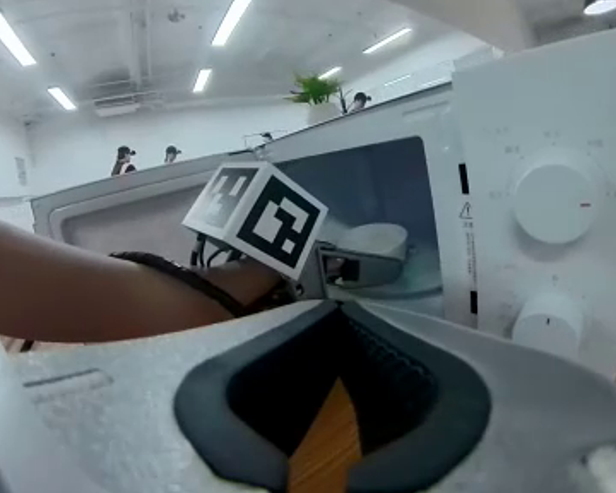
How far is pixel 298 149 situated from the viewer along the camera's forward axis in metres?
0.307

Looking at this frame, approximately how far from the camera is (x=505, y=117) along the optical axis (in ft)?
0.301

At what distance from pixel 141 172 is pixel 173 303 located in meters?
0.248

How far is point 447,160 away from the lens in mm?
158

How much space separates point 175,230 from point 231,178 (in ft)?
0.763

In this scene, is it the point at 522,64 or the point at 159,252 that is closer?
the point at 522,64

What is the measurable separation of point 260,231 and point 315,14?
14.663 feet

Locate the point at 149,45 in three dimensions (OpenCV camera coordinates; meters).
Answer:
(-2.642, -2.913, 2.996)

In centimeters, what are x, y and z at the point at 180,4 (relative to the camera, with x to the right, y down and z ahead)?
(-183.9, -297.8, 231.0)

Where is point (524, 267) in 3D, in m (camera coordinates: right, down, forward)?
(0.116, 0.018, 0.116)

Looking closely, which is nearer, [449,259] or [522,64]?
[522,64]

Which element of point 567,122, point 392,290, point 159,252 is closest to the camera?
point 567,122

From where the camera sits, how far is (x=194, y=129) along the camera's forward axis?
15.829 feet

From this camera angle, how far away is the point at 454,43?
3.183 meters

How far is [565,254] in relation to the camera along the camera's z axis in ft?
0.305

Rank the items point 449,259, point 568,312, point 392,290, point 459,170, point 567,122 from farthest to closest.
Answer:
point 392,290, point 449,259, point 459,170, point 568,312, point 567,122

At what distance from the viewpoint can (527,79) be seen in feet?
0.244

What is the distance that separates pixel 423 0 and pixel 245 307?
8.858 ft

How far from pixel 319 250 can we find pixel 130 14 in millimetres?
4223

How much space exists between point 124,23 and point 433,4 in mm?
3895

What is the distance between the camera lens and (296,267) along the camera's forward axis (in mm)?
189

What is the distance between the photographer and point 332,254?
21.5 cm
